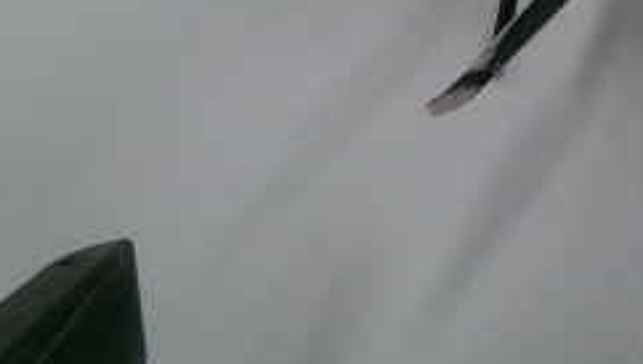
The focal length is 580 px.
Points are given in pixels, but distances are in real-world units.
Input: Say how far the spot at (280,253) is from the spot at (229,200).
Output: 2.7 centimeters.
Input: Not the pixel distance, the real one: how far is the spot at (628,182) from the spot at (468,35)?
Output: 8.8 centimeters.
Input: Quick one: depth of the spot at (229,200)?
Output: 20.4 centimeters.
Input: How far back from the lens is the spot at (506,152)?
Output: 21.9 centimeters.
Input: Is the spot at (628,182) nearer than 46 centimeters to the camera or not?
Output: Yes.
Input: Camera distance of the spot at (362,120)?
Output: 22.4 centimeters.
Input: The spot at (280,253) or the spot at (468,35): which one is farther away from the camera?
Output: The spot at (468,35).
Input: Depth reading at the spot at (264,354)?
Output: 17.7 centimeters.
